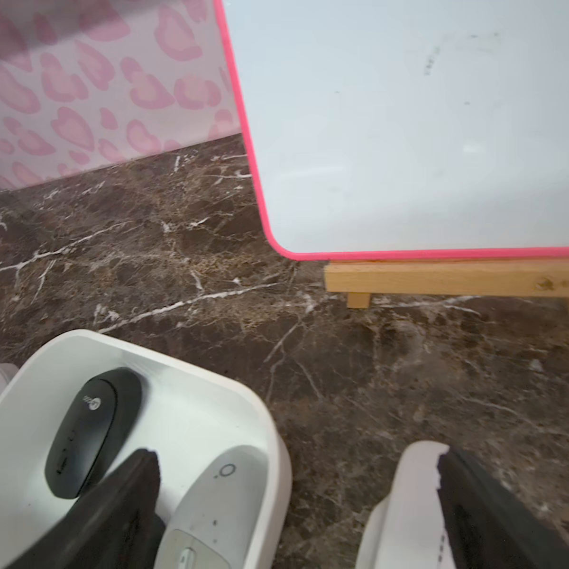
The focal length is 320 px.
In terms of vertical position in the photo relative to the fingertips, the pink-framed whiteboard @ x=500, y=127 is further up.
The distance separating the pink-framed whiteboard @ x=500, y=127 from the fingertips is 19.3 centimeters.
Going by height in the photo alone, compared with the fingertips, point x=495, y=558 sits lower.
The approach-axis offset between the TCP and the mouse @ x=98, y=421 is 12.3 centimeters.
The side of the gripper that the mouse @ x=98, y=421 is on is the left.
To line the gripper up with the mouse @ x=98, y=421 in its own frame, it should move 16.1 centimeters to the left and 12.2 centimeters down.
